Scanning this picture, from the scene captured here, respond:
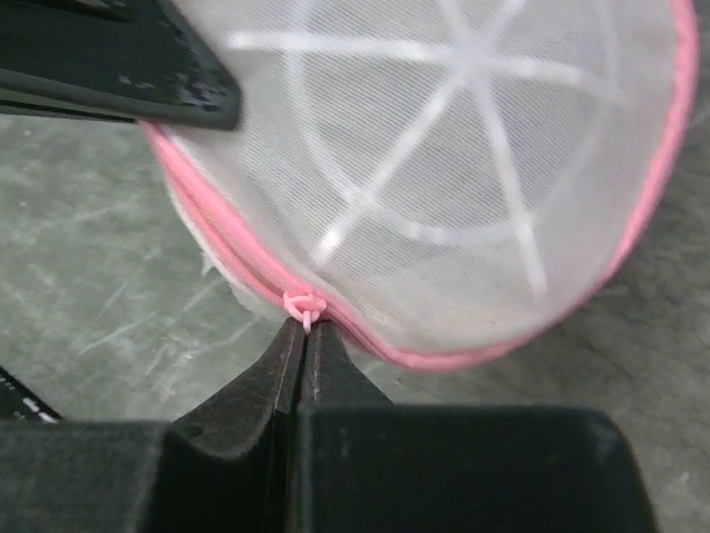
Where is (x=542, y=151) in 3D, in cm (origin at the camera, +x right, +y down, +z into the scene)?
(4.8, -3.0, 14.2)

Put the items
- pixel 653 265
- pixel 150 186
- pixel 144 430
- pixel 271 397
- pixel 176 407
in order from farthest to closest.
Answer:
pixel 150 186 → pixel 176 407 → pixel 653 265 → pixel 271 397 → pixel 144 430

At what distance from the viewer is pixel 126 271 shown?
0.930 feet

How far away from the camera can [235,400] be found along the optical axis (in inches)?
3.43

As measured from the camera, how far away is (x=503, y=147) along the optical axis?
5.55 inches

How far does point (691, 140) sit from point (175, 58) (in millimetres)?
221

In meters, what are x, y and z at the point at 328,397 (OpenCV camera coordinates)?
(-0.004, 0.021, 0.089)

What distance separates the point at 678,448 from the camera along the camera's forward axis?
221mm

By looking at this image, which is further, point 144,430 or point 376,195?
point 376,195

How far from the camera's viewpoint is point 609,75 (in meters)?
0.14

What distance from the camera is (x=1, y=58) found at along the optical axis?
0.377 ft

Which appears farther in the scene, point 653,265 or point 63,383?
point 63,383

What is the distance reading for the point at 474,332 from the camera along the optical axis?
14.5 centimetres

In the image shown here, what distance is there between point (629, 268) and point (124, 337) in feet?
0.80

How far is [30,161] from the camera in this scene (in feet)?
1.01

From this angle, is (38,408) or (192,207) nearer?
(192,207)

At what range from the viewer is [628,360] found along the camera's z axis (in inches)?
9.07

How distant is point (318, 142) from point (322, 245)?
0.03m

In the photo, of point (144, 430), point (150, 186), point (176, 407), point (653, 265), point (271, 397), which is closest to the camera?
point (144, 430)

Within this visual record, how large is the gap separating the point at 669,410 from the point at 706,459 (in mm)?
22

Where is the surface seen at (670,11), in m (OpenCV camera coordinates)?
(0.084, -0.068, 0.145)

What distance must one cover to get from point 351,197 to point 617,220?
72mm

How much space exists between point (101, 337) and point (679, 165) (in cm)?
29.0
